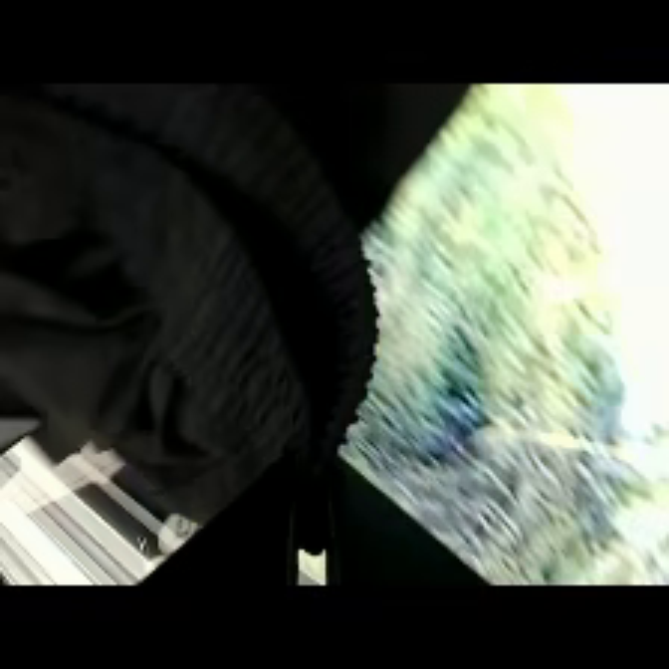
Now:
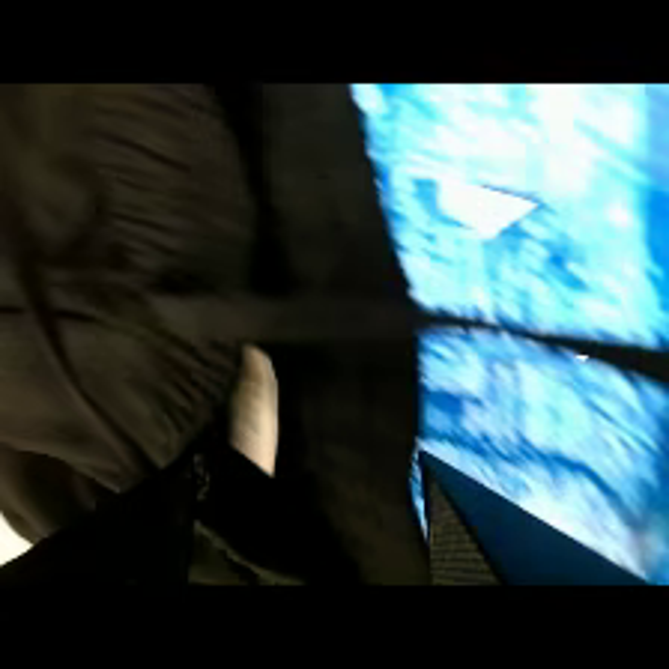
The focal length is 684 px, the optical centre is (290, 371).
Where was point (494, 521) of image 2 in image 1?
on the gripper
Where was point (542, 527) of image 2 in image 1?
on the gripper
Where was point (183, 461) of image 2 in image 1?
on the gripper
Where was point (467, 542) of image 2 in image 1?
on the gripper
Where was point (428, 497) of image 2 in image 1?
on the gripper
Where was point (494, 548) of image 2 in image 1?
on the gripper
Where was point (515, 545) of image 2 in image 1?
on the gripper
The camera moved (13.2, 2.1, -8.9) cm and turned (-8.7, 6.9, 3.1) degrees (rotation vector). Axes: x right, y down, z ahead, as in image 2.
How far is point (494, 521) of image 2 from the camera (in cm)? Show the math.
In image 1: it moves with the camera, so can't triangulate
Depth by eye ≈ 12.7 cm
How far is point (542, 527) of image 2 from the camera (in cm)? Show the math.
In image 1: it moves with the camera, so can't triangulate
Depth by eye ≈ 12.5 cm
